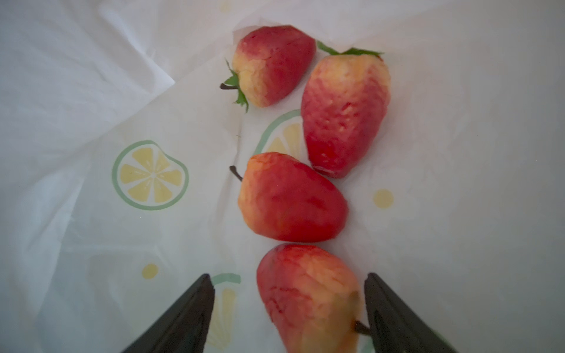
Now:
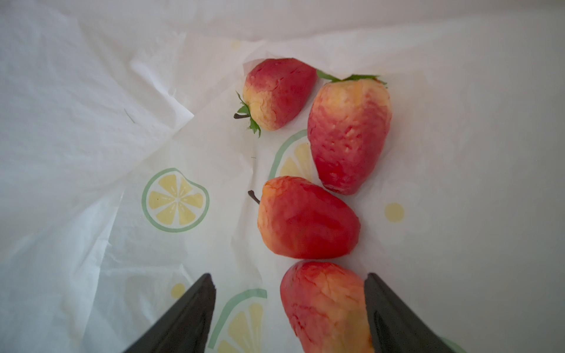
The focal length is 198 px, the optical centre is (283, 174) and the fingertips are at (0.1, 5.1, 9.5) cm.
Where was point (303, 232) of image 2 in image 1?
[288, 211]
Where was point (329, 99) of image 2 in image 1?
[329, 71]
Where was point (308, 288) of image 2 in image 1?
[291, 269]
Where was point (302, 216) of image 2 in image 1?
[289, 194]
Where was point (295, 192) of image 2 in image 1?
[284, 168]
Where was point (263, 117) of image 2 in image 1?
[253, 88]
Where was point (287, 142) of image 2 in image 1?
[276, 121]
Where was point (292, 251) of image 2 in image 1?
[275, 231]
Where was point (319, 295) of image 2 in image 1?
[303, 276]
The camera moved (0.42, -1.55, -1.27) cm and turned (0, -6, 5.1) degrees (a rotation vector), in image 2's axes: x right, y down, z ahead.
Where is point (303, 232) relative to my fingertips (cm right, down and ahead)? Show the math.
In image 1: (288, 211)
Lens distortion: small
With the camera's turn undone = (288, 211) rotated by (0, 6, -5.1) degrees = (312, 210)
Disparity in y = 210 - 232 = -22 px
Pixels from centre = 210 - 174 = 36 px
Depth = (focal length × move down - pixels from centre × move ahead) / disparity = (198 × (-1.55) - 36 × (-1.27)) / (-22) = (-306.9 - (-45.72)) / (-22) = -261.18 / (-22) = 11.9 cm
Right of the camera ≈ 1.2 cm
Down from the camera ≈ 3.2 cm
Offset = (right, down, depth) - fingertips = (1.2, 3.2, 11.9) - (0.1, 5.1, 9.5) = (1.1, -1.9, 2.4) cm
Between the fingers? no
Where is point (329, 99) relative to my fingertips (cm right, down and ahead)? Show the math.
In image 1: (329, 71)
Lens distortion: small
With the camera's turn undone = (329, 71) rotated by (0, 6, -5.1) degrees = (342, 63)
Disparity in y = 63 - 99 = -36 px
Pixels from centre = 63 - 174 = -111 px
Depth = (focal length × move down - pixels from centre × move ahead) / disparity = (198 × (-1.55) - (-111) × (-1.27)) / (-36) = (-306.9 - 140.97) / (-36) = -447.87 / (-36) = 12.4 cm
Right of the camera ≈ 2.9 cm
Down from the camera ≈ -4.4 cm
Offset = (right, down, depth) - fingertips = (2.9, -4.4, 12.4) - (0.1, 5.1, 9.5) = (2.8, -9.5, 2.9) cm
Between the fingers? no
